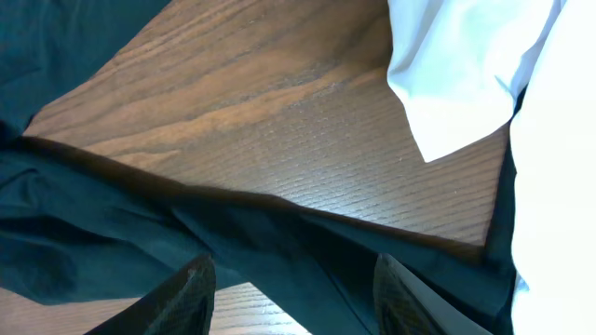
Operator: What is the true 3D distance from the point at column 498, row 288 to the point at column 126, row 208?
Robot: 11.0 inches
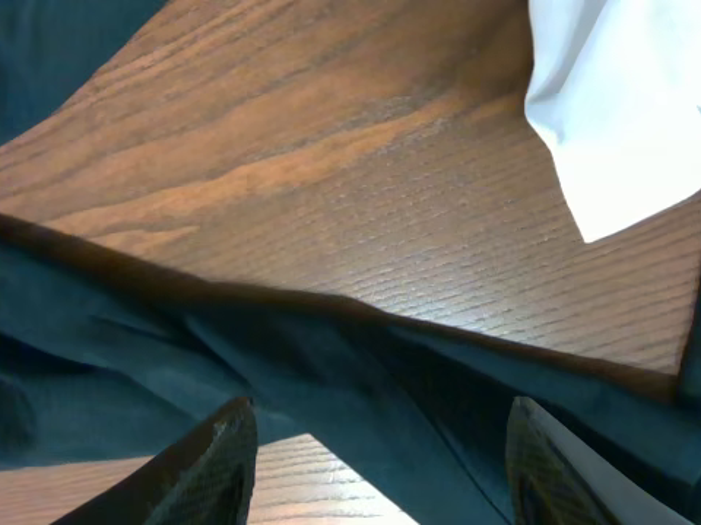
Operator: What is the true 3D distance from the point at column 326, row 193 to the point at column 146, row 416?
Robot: 6.2 inches
